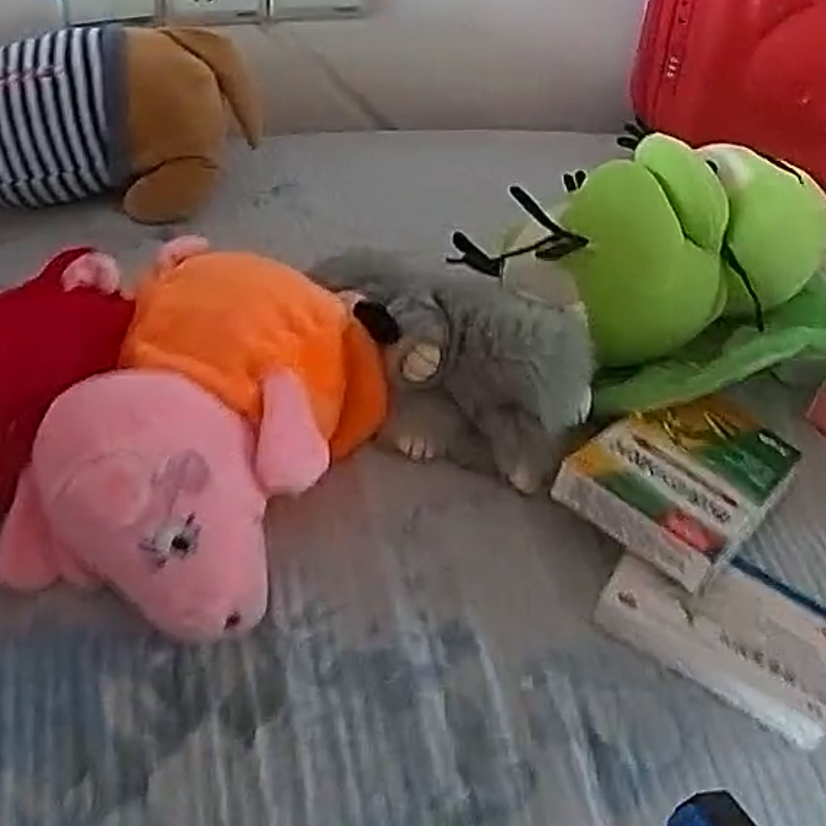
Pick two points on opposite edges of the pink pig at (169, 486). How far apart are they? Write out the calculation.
Actual size ≈ 9.7 cm
Opposite edges: (35, 446), (263, 515)
Size in pixels = √((263 − 35)² + (515 − 446)²) = 238 px
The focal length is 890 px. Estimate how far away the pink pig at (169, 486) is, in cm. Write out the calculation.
Distance = focal length × actual size ÷ size in pixels = 890 × 9.7 ÷ 238 = 36.3 cm
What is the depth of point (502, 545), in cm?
41.2
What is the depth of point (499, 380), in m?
0.408
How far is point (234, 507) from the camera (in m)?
0.358
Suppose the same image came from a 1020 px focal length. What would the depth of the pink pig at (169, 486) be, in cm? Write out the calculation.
Distance = focal length × actual size ÷ size in pixels = 1020 × 9.7 ÷ 238 = 41.6 cm
